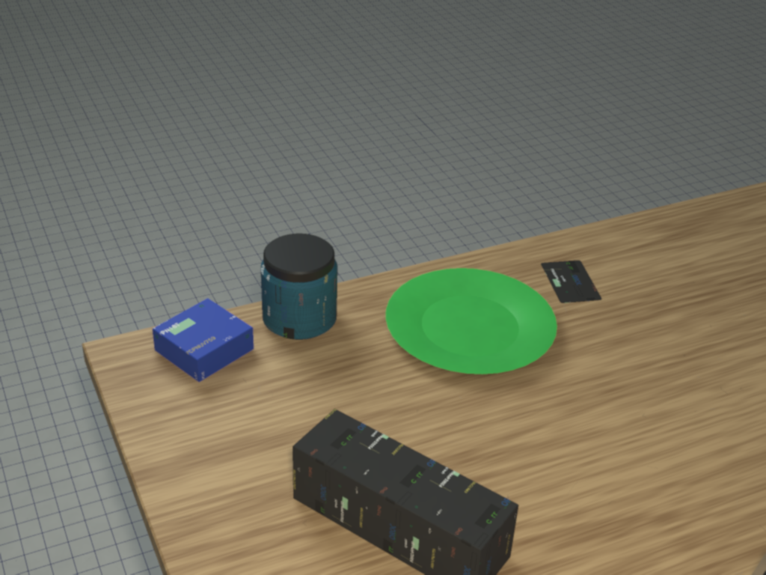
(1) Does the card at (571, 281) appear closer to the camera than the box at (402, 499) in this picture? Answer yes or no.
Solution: No.
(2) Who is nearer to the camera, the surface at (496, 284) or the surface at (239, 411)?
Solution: The surface at (239, 411).
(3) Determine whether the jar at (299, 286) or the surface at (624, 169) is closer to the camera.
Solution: The jar at (299, 286).
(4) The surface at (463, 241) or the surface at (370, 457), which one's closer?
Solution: The surface at (370, 457).
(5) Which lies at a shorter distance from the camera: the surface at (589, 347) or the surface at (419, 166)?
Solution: The surface at (589, 347).
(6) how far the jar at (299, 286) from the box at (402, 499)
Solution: About 0.33m.
